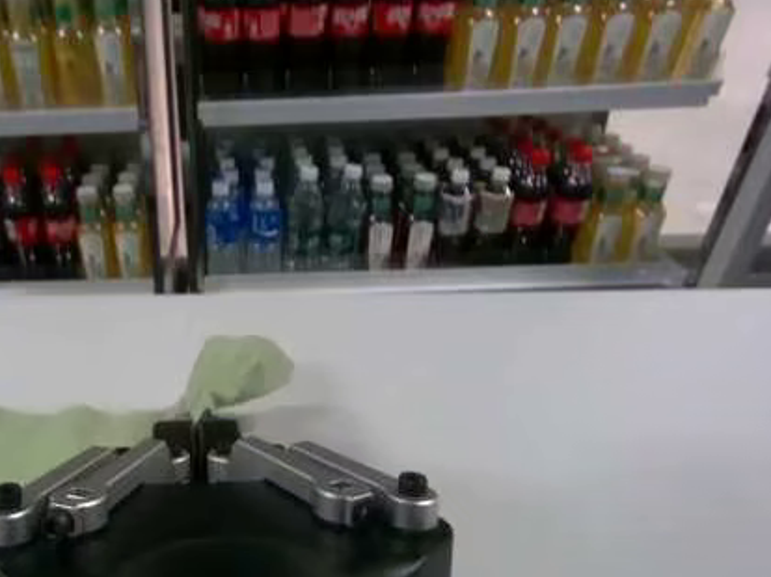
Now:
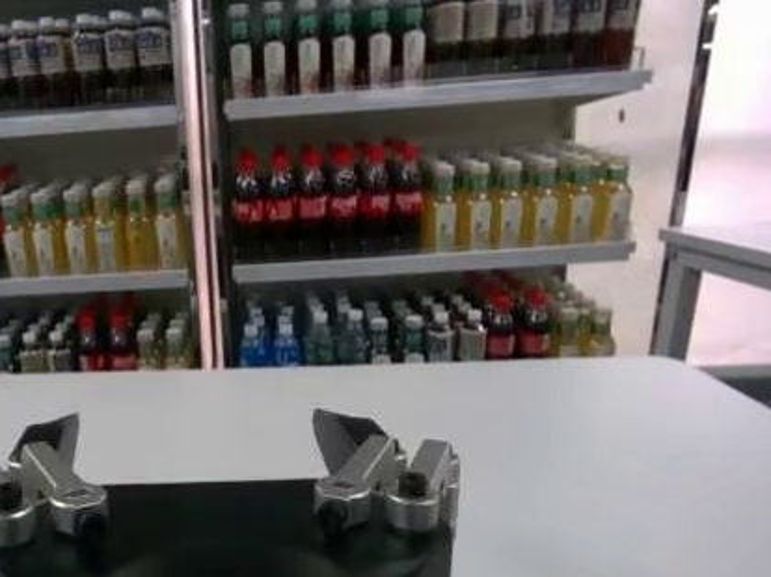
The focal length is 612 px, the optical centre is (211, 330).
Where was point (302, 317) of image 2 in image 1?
[286, 172]
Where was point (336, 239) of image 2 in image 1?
[335, 67]
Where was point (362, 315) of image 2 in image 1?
[361, 172]
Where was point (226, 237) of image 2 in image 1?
[190, 63]
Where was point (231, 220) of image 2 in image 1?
[197, 38]
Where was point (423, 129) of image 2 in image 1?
out of view
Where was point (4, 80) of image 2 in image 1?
out of view
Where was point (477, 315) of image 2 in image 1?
[504, 175]
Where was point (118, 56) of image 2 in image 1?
out of view
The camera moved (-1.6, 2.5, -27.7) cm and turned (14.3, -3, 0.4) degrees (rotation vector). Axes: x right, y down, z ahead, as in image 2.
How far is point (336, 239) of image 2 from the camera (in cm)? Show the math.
Match in image 1: (335, 67)
Lens distortion: small
Corrected for the turn = (335, 67) rotated by (-14.3, 3, -0.4) degrees = (358, 231)
Disparity in x = 358 - 336 = 22 px
Pixels from centre = 358 - 211 = 147 px
Depth = (focal length * move right - pixels from centre * move ahead) / disparity = (612 * (-1.6) - 147 * (-27.7)) / 22 = (-979.2 - (-4071.9)) / 22 = 3092.7 / 22 = 140.6 cm
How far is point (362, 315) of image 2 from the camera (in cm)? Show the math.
Match in image 1: (361, 172)
Lens distortion: small
Corrected for the turn = (361, 172) rotated by (-14.3, 3, -0.4) degrees = (390, 326)
Disparity in x = 390 - 362 = 28 px
Pixels from centre = 390 - 211 = 179 px
Depth = (focal length * move right - pixels from centre * move ahead) / disparity = (612 * (-1.6) - 179 * (-27.7)) / 28 = (-979.2 - (-4958.3)) / 28 = 3979.1 / 28 = 142.1 cm
